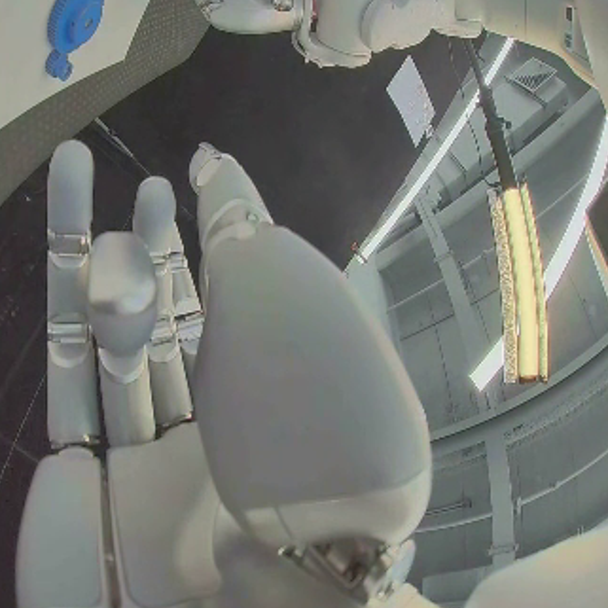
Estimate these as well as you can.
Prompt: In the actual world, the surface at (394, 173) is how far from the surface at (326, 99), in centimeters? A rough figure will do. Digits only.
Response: 48

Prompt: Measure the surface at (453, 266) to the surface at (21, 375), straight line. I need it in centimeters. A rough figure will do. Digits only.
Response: 289

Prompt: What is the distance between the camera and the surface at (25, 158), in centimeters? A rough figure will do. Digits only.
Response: 14

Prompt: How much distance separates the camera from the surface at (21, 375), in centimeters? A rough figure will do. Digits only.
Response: 38

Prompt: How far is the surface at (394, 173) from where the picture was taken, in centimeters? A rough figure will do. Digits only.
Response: 125

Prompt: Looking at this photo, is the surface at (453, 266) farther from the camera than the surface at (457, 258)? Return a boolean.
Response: False

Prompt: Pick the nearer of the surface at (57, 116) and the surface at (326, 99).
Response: surface at (57, 116)

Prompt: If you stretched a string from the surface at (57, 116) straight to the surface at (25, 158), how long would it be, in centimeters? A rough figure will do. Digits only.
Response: 6

